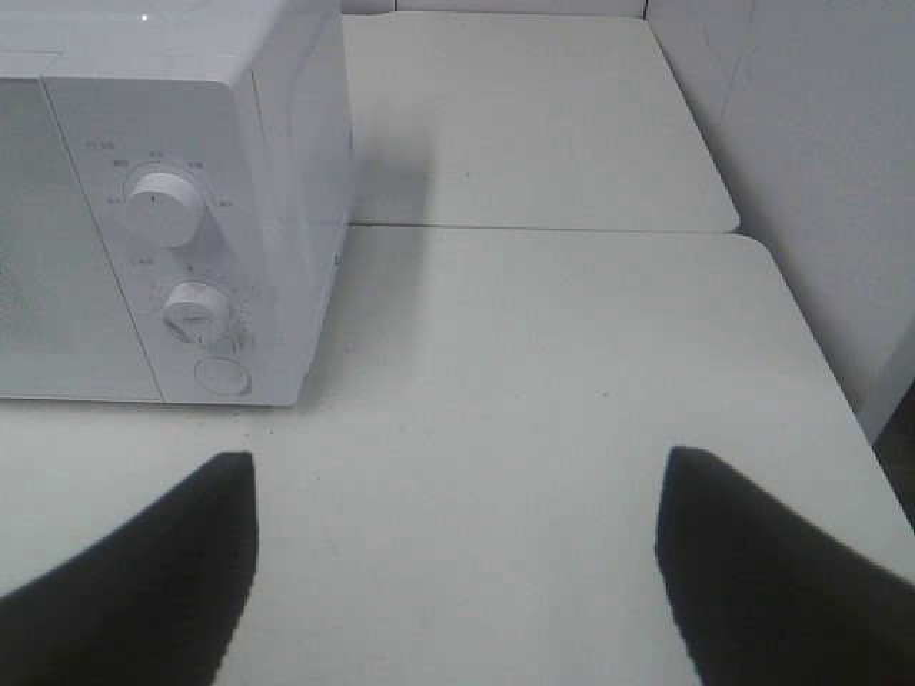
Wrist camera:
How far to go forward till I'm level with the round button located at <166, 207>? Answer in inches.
10.6 inches
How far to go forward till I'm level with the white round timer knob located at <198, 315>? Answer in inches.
11.7 inches
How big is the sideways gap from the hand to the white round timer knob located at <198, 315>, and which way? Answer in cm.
14.6 centimeters left
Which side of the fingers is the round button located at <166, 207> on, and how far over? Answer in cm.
14.5 centimeters left
